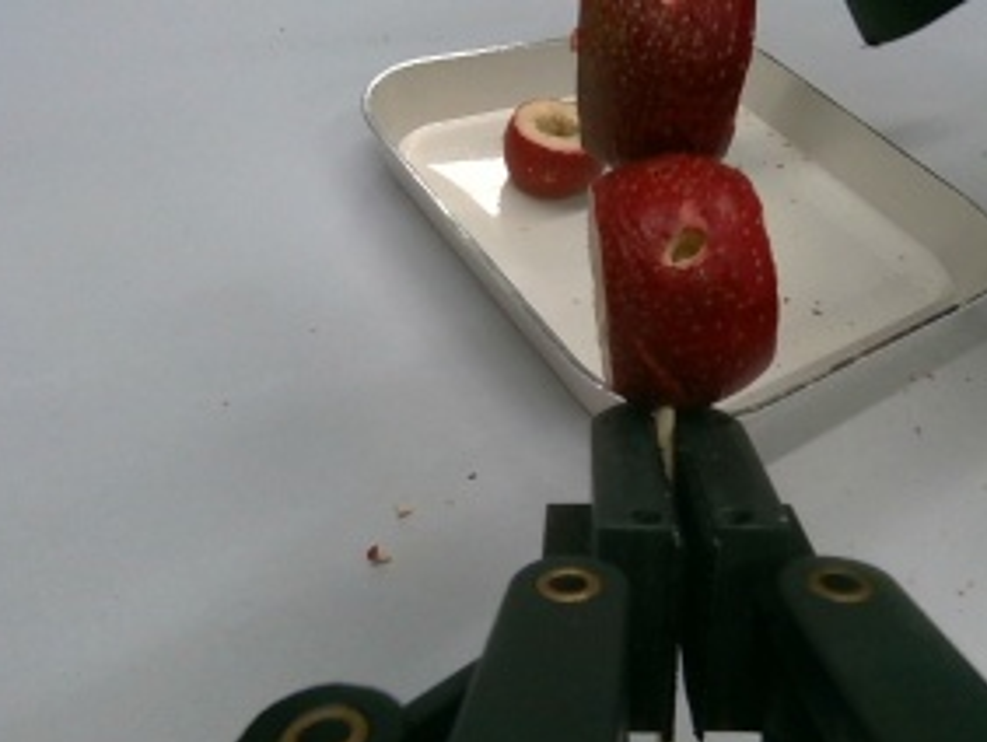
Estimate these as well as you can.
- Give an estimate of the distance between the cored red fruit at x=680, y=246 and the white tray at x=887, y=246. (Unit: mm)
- roughly 173 mm
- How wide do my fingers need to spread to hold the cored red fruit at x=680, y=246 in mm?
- roughly 22 mm
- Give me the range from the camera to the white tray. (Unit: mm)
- roughly 234 mm
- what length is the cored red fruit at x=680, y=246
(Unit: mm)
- roughly 30 mm
